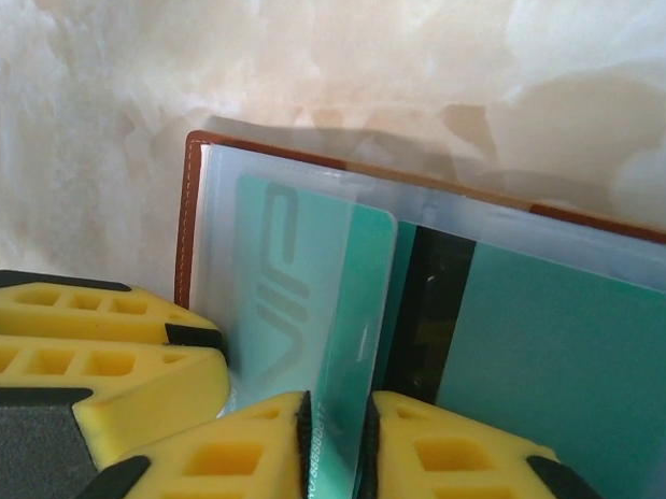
Query: please estimate depth for the surface at (13,469)
A rough figure will do. Reply in plain English.
Result: It's about 0.08 meters away.
Query: What depth would a depth sensor at the camera report for the surface at (289,22)? A rough figure will do. Reply in plain English.
Result: Close to 0.11 meters.
Query: Does the frosted sleeve located at (288,301) sit beyond the 0.2 meters mark from the camera?
Result: No
Query: How far from the camera would you say the surface at (327,481) is? A rough figure will do. Reply in plain English.
Result: Its depth is about 0.10 meters.
Query: How much more depth does the surface at (46,207) have than the surface at (444,293)? A rough figure will do. Reply in plain English.
Result: Looks like 0.13 meters.
Query: In this picture, how far from the camera is the surface at (578,326)? A rough figure will do. Reply in plain English.
Result: About 0.07 meters.
Query: How far does the surface at (458,82) lie from the point of view of this shot? A rough figure will do. Reply in plain English.
Result: 0.09 meters from the camera.
Query: If you stretched a string from the surface at (458,82) straight to the frosted sleeve located at (288,301), how long would it be? A rough figure will do. Reply in plain English.
Result: I get 0.06 meters.
